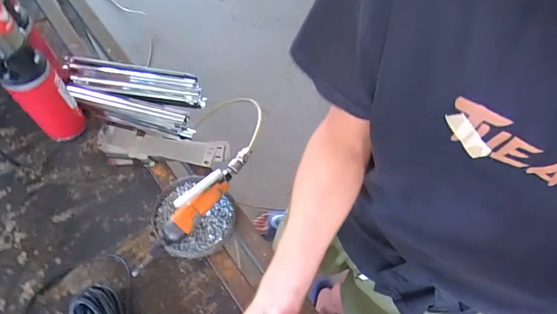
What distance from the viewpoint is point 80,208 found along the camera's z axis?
65.1cm

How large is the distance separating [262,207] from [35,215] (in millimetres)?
1032

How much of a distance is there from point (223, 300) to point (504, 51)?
542 mm

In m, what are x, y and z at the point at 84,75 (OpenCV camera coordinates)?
(-0.425, -0.178, 0.773)

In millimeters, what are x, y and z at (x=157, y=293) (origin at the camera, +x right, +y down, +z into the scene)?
(-203, 228, 592)

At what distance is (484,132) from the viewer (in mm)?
254

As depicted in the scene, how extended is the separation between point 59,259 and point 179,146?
0.938ft

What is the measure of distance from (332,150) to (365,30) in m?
0.19

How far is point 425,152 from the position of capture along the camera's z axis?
0.33m

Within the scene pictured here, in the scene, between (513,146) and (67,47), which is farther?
(67,47)

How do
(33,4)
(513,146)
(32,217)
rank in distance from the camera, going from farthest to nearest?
(33,4) > (32,217) > (513,146)

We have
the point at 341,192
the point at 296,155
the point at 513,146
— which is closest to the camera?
the point at 513,146

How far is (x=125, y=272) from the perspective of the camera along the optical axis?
60.4 cm

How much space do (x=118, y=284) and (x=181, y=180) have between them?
20.3 centimetres

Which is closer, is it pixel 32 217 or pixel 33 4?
pixel 32 217

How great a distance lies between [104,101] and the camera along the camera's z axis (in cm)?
74.0

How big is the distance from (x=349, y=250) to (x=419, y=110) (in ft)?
1.24

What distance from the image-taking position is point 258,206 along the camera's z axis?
5.236 feet

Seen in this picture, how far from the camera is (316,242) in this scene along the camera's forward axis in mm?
468

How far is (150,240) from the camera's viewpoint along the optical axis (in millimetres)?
632

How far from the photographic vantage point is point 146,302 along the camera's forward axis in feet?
1.91

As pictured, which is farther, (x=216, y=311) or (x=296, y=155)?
(x=296, y=155)

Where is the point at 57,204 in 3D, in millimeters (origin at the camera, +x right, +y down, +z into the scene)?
(-406, 87, 648)
